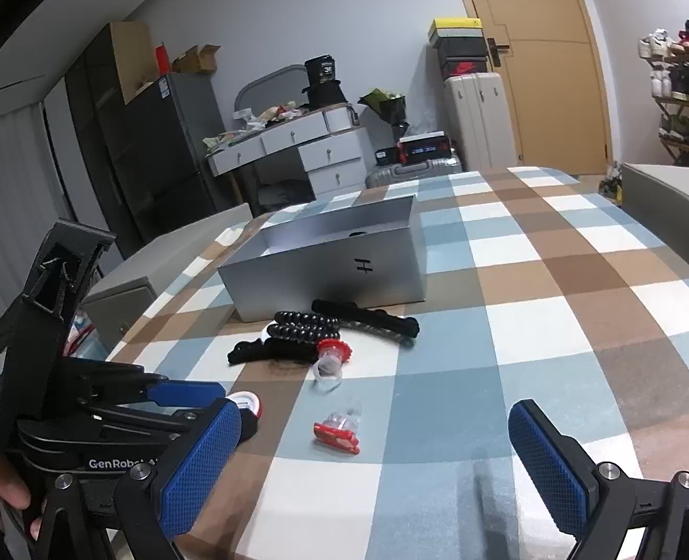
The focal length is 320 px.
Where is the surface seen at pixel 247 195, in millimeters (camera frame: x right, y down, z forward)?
(-689, -597, 2146)

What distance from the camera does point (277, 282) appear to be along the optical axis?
280 millimetres

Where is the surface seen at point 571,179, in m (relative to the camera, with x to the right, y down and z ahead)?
(0.387, -0.186, 0.436)

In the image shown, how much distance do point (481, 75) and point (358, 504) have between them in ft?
5.786

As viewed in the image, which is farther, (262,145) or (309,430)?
(262,145)

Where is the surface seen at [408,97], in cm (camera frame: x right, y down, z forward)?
(38.8, -121.8, 185.0)

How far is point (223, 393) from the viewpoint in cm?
21.4

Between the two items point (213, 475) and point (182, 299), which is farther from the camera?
point (182, 299)

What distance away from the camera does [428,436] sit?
146mm

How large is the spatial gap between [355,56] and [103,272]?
2998 mm

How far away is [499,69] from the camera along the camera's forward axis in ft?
5.248

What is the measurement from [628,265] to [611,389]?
154 millimetres

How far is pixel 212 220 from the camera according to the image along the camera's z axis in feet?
2.409

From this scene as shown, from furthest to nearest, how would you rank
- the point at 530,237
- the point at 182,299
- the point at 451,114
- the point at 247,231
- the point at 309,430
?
the point at 451,114, the point at 247,231, the point at 182,299, the point at 530,237, the point at 309,430

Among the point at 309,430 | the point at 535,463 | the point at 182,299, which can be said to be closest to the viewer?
the point at 535,463

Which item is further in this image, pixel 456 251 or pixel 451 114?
pixel 451 114

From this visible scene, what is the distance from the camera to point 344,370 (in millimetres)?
212

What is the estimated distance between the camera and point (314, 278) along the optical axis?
268mm

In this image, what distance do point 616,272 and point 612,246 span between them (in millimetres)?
54

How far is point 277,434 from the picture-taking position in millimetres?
178

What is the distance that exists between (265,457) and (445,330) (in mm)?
146

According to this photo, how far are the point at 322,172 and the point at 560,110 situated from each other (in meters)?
1.673

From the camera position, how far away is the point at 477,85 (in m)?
1.307
